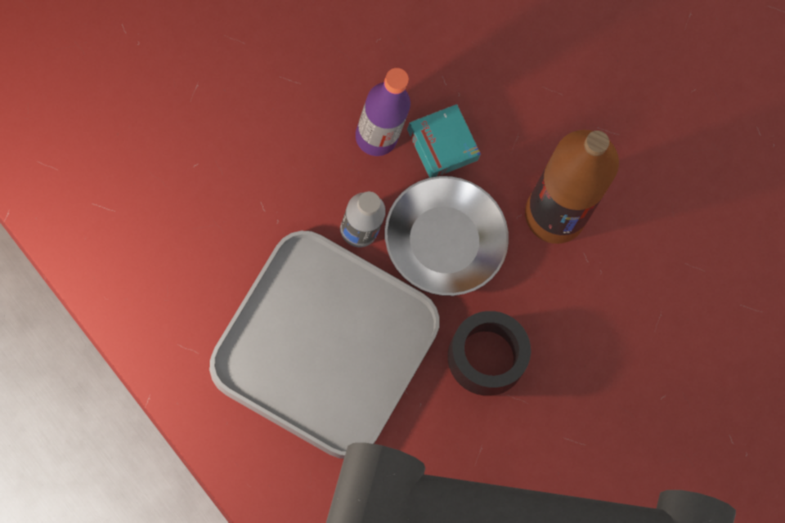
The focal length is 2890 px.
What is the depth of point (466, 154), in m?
4.045
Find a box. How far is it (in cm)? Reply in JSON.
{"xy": [443, 141], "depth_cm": 404.6}
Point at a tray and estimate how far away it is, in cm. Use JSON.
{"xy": [324, 343], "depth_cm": 396.7}
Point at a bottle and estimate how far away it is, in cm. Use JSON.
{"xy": [362, 219], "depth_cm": 392.5}
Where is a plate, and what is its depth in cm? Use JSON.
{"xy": [446, 235], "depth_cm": 403.3}
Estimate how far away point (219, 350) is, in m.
3.945
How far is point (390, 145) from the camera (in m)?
4.027
